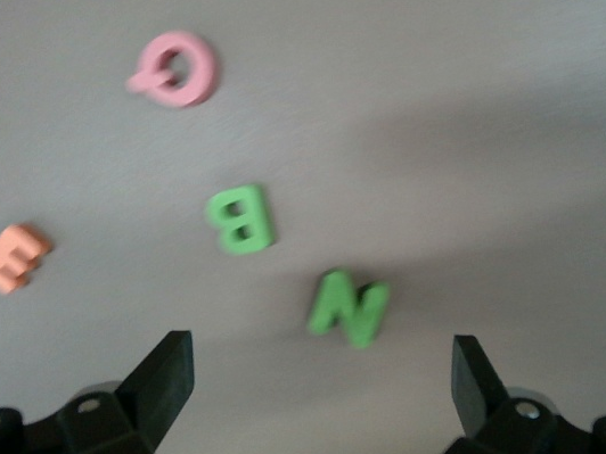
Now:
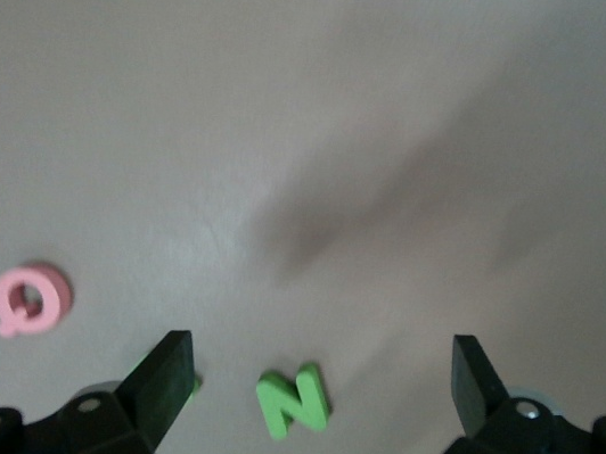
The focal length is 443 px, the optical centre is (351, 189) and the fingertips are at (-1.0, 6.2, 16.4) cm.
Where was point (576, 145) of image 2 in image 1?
out of view
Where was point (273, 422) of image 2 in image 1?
[321, 315]
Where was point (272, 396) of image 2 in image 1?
[339, 293]
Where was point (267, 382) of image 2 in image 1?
[339, 276]
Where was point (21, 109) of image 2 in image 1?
out of view
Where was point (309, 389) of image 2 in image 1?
[375, 305]
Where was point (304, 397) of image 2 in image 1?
[365, 310]
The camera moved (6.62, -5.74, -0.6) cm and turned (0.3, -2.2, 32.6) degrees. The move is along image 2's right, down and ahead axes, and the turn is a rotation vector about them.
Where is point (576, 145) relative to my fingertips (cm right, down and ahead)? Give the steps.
Same point in image 1: out of view, so can't triangulate
Estimated depth ≈ 19.6 cm
Right of the camera ≈ 10.1 cm
Down from the camera ≈ -2.0 cm
From the fingertips = (right, down, depth) − fingertips = (10.1, -2.0, 19.6) − (-1.0, 6.2, 16.4) = (11.1, -8.2, 3.2) cm
Between the fingers? no
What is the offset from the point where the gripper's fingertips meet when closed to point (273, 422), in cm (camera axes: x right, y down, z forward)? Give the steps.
Same point in image 1: (321, 315)
Lens distortion: small
Without the rotation = (321, 315) rotated by (-0.3, 2.2, -32.6) degrees = (411, 309)
Parallax in x = 411 − 273 = 138 px
Pixels from centre = 411 − 351 = 60 px
Depth = (focal length × move right − pixels from centre × move ahead) / parallax = (443 × 6.62 − 60 × (-0.6)) / 138 = (2932.66 − (-36)) / 138 = 2968.66 / 138 = 21.5 cm
Right of the camera ≈ -3.8 cm
Down from the camera ≈ 11.5 cm
From the fingertips = (right, down, depth) − fingertips = (-3.8, 11.5, 21.5) − (-1.0, 6.2, 16.4) = (-2.8, 5.3, 5.1) cm
Between the fingers? no
